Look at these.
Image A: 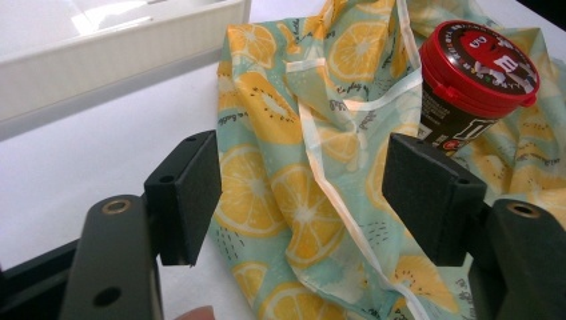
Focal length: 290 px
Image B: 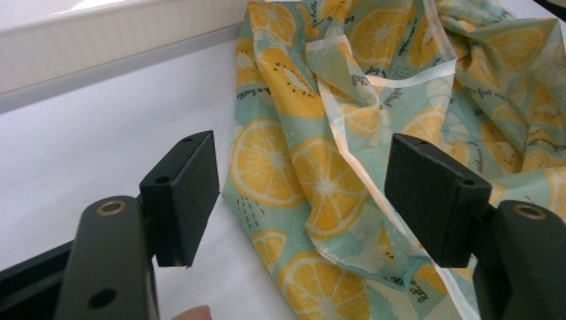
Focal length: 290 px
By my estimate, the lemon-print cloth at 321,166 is 14.0 cm from the camera.
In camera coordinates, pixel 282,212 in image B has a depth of 14.6 cm.
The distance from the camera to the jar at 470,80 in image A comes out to 14.8 cm.
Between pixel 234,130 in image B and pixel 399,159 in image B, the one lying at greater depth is pixel 234,130 in image B.
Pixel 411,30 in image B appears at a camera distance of 20.1 cm.
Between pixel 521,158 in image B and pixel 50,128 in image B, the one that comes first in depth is pixel 50,128 in image B.
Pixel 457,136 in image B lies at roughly 21.3 cm from the camera.
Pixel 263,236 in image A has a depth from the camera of 14.4 cm.
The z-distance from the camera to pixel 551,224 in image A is 6.4 cm.
